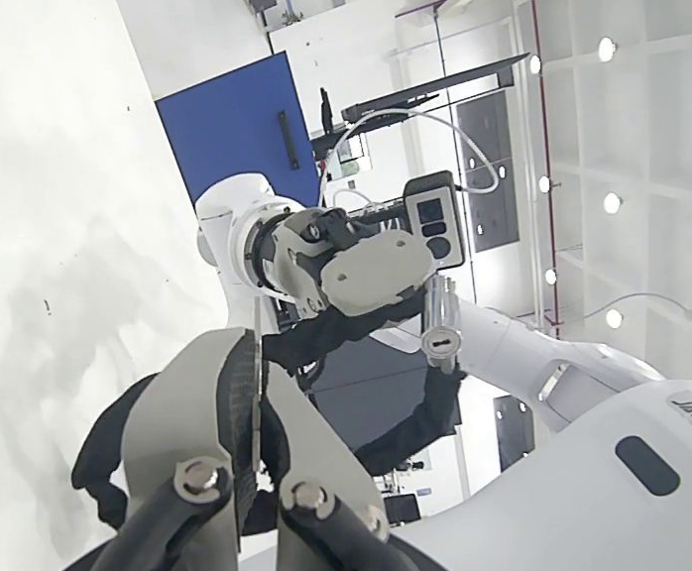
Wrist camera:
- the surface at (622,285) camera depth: 5697 millimetres
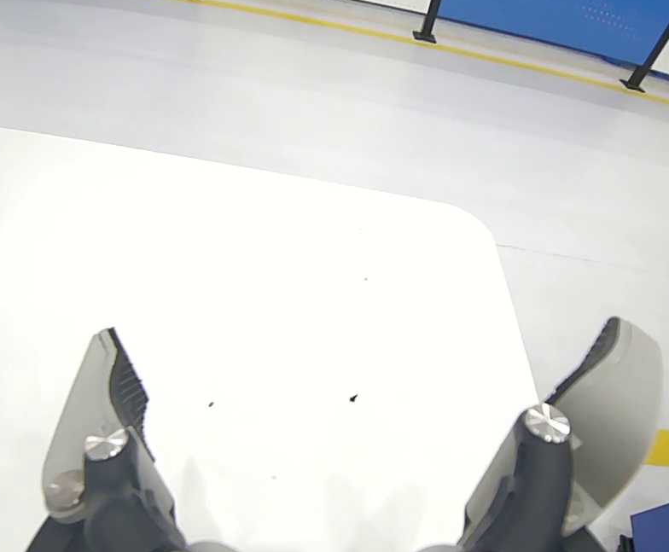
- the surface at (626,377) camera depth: 82 millimetres
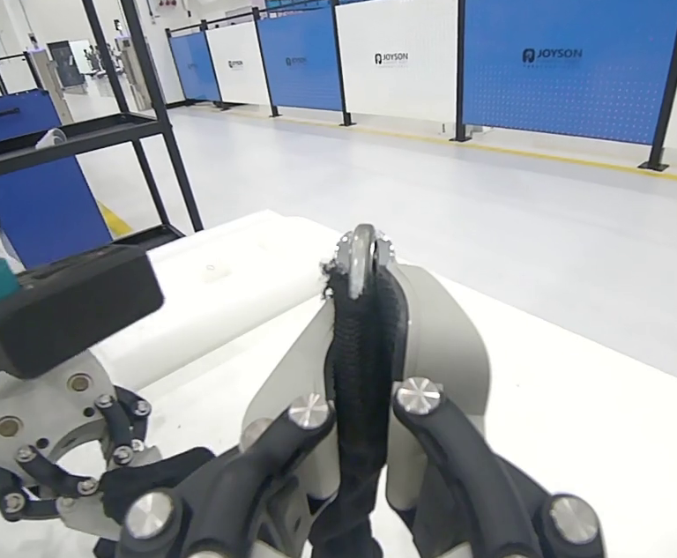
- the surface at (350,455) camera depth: 109 millimetres
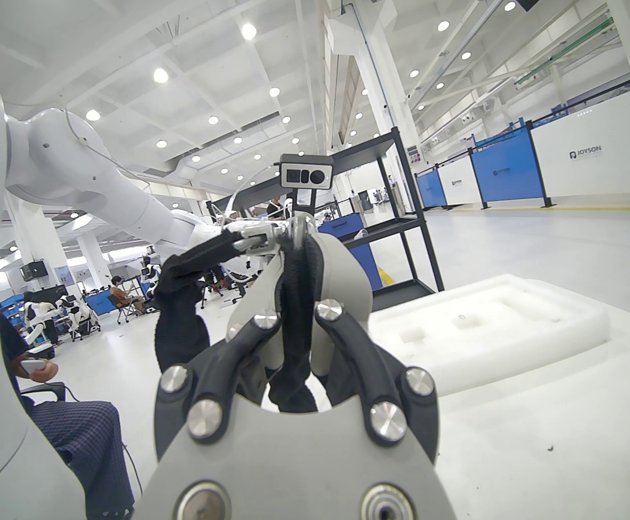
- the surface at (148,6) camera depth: 2203 millimetres
